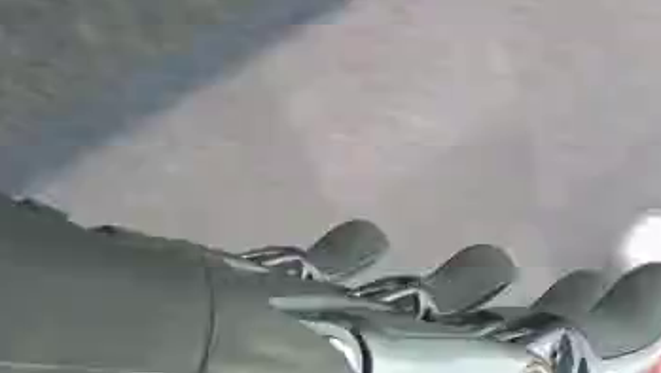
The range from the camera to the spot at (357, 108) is 1.65 metres.
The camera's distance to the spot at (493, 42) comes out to 1.76 metres.
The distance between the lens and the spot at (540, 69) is 1.91 metres.
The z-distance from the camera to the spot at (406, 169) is 1.85 metres.
